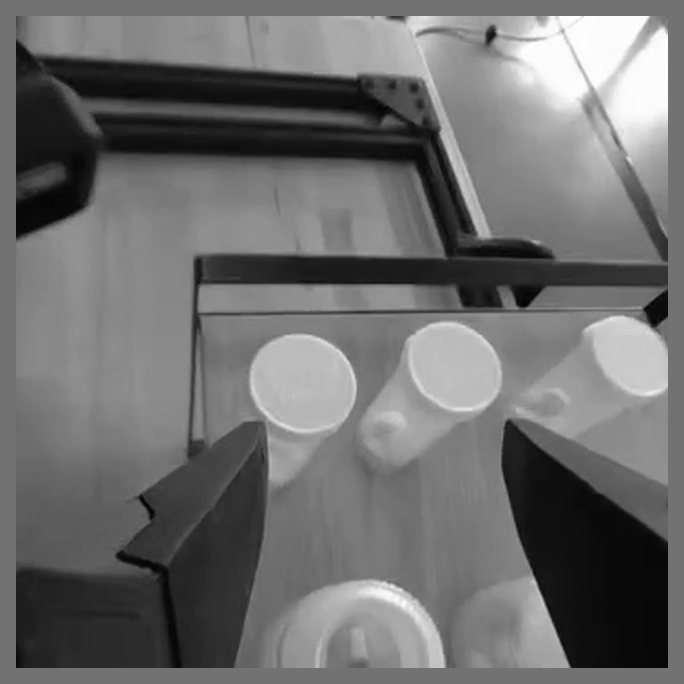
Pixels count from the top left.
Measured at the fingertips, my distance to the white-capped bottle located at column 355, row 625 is 2 in.
